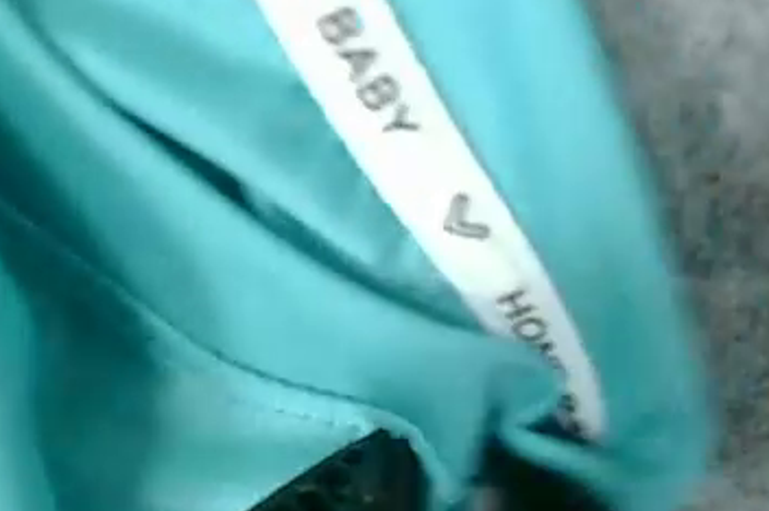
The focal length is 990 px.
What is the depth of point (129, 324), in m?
0.12
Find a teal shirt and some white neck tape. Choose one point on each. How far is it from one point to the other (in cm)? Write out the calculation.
Teal shirt: pixel (127, 324), depth ≈ 11.7 cm
White neck tape: pixel (389, 123), depth ≈ 9.8 cm
Gap in the image plane ≈ 3.8 cm
Depth gap = 11.7 - 9.8 = 1.9 cm
Total distance = √(gap in the image plane² + depth gap²) = √(3.8² + 1.9²) = 4.2 cm
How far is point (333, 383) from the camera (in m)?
0.12
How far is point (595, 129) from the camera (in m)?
0.10
